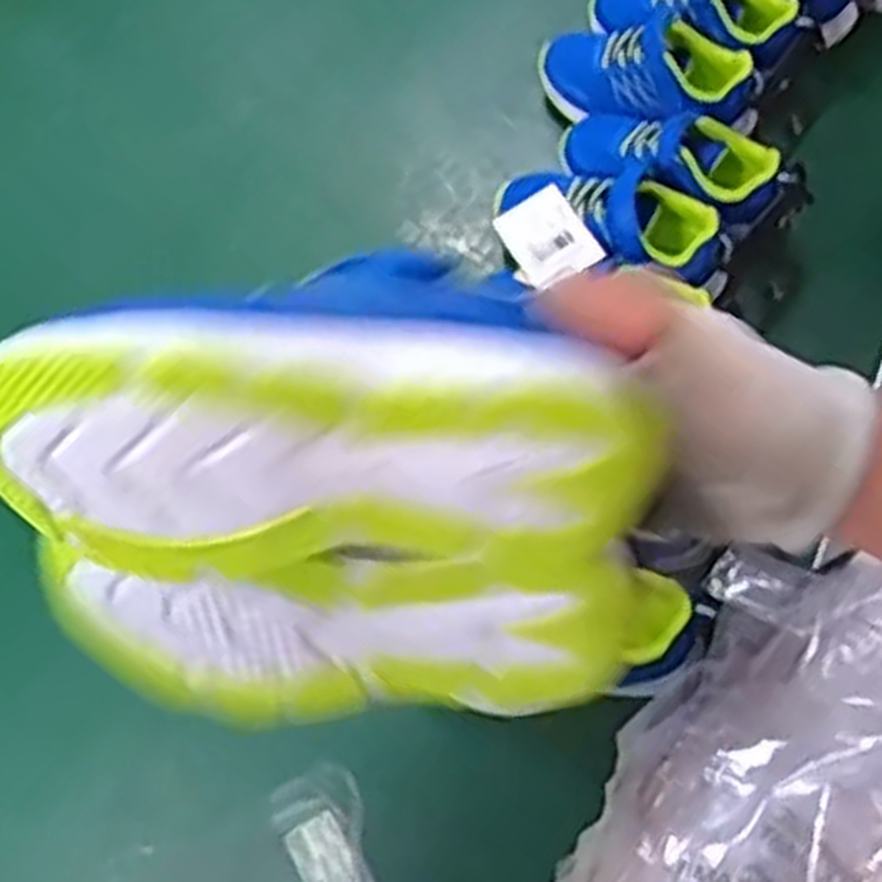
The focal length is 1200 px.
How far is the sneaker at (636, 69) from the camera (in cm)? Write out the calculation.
Edge pixels: (538, 69), (757, 72)
Actual span parallel to the image plane ≈ 16.9 cm
Span in the image = sqrt((757 - 538)^2 + (72 - 69)^2) = 219 px
Depth = focal length * actual span / span in the image = 1200 * 16.9 / 219 = 92.6 cm
